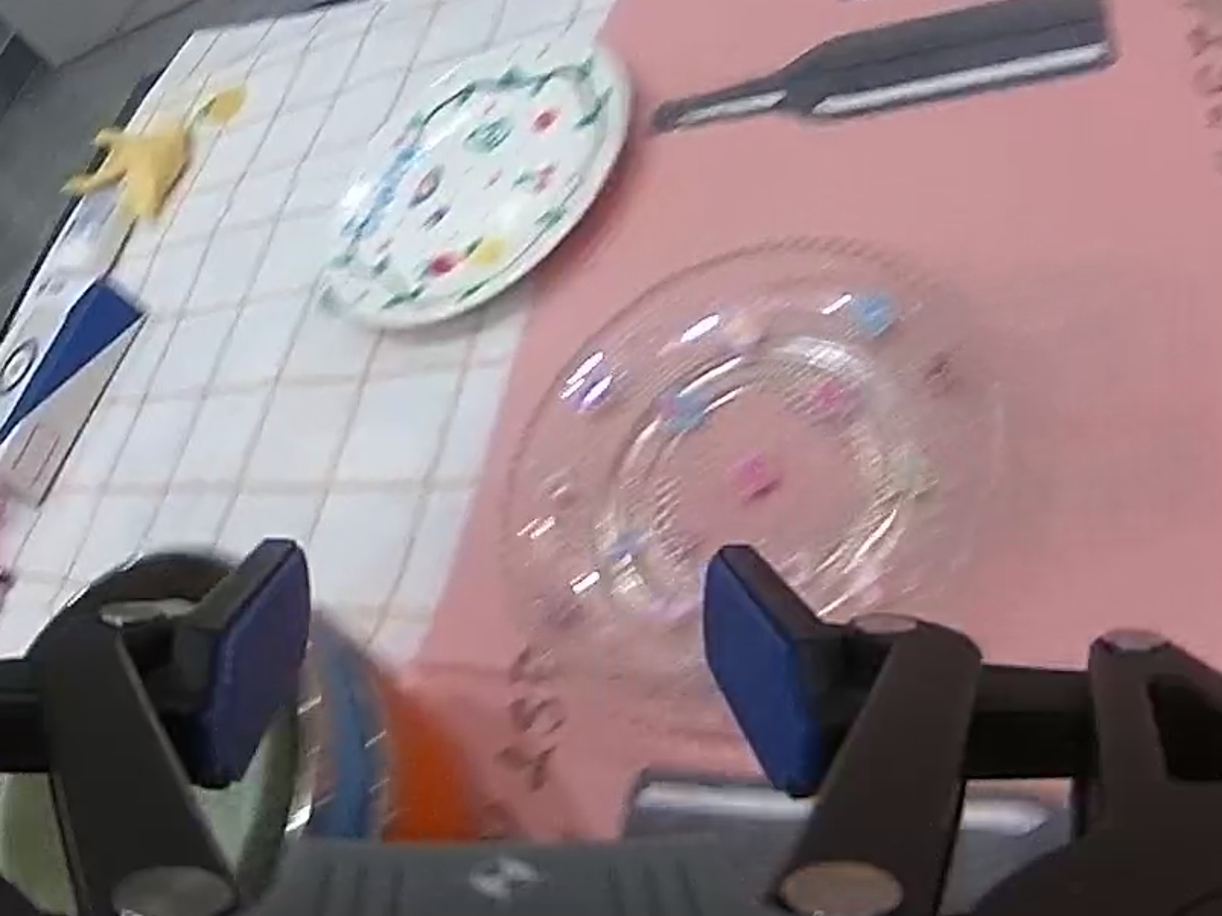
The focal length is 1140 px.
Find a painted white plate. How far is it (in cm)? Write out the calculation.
Location: (472, 187)
Opposite edges: (339, 313), (610, 56)
Span in the image = √((610 - 339)² + (313 - 56)²) = 373 px
Real span ≈ 15.1 cm
Depth = focal length × real span / span in the image = 1140 × 15.1 / 373 = 46.2 cm
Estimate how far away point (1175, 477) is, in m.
0.244
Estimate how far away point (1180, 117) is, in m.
0.297
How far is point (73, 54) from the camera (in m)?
2.248
